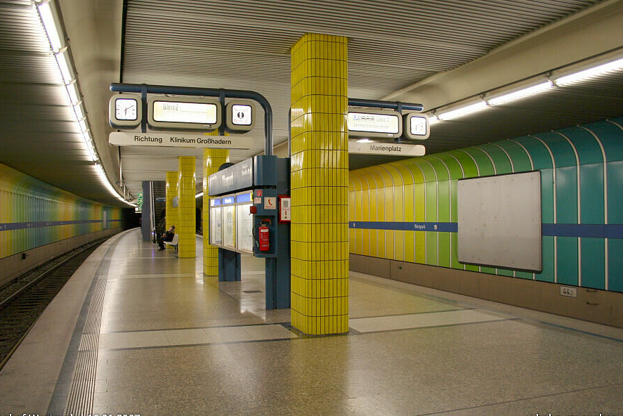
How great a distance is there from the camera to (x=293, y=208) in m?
6.96

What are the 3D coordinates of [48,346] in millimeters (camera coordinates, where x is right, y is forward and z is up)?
(-3129, 5945, -1644)

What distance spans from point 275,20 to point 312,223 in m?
2.46

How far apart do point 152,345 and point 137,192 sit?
4186 cm

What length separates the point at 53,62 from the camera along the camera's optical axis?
5410mm

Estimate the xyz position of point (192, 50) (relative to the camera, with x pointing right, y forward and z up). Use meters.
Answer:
(-1.56, 6.53, 2.06)

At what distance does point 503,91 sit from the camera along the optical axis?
256 inches

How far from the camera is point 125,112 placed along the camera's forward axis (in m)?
6.60

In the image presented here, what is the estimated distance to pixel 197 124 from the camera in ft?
22.6

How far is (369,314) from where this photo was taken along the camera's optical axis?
793 centimetres

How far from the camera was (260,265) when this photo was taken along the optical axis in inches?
648

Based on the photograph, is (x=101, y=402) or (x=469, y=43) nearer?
(x=101, y=402)

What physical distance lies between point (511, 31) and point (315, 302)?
4.05 meters

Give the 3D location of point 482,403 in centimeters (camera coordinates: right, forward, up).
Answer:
(138, 412, -159)

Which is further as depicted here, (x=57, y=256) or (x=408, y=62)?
(x=57, y=256)

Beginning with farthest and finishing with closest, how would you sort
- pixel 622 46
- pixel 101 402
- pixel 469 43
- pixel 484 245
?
1. pixel 484 245
2. pixel 469 43
3. pixel 622 46
4. pixel 101 402

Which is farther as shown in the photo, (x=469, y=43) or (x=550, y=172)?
(x=550, y=172)

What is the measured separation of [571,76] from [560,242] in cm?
392

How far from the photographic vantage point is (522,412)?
12.9 feet

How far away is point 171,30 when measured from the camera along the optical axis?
19.0 ft

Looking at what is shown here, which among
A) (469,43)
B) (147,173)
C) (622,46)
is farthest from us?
(147,173)

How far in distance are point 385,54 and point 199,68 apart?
2.73m

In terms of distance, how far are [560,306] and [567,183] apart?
2.12 metres
